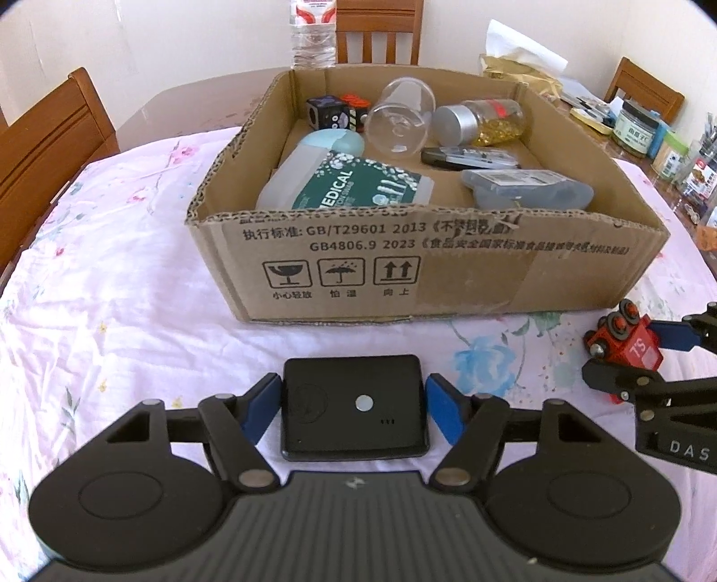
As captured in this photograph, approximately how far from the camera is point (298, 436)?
13.5cm

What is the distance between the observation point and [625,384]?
4.97 inches

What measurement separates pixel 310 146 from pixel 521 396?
18.3 centimetres

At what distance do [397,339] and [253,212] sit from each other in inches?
3.89

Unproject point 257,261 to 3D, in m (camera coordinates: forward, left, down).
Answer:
(0.138, 0.041, -0.017)

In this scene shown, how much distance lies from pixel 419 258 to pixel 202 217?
9.5cm

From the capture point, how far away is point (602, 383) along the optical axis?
142mm

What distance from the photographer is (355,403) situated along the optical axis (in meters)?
0.14

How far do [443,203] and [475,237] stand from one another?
3.97 inches

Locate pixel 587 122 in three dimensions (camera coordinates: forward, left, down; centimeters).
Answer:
(39.9, -39.1, -29.9)

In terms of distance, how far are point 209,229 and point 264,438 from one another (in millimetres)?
95

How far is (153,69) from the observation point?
0.90 meters

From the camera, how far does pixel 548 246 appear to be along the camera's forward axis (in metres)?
0.13

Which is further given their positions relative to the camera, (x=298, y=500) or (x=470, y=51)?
(x=470, y=51)

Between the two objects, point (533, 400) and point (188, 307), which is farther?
point (188, 307)

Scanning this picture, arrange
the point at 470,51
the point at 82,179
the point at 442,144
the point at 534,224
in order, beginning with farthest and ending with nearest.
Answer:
the point at 470,51 > the point at 82,179 > the point at 442,144 > the point at 534,224

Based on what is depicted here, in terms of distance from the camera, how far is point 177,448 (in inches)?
5.31

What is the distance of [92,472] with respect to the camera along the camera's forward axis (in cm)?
4.8

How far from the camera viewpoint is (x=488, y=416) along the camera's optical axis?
84mm

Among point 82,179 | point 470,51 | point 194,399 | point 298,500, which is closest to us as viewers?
point 298,500

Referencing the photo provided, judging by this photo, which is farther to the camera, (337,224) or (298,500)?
(337,224)

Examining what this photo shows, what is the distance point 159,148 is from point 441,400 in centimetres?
38.4

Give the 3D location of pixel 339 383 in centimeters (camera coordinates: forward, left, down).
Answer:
(14.7, 0.7, 3.8)
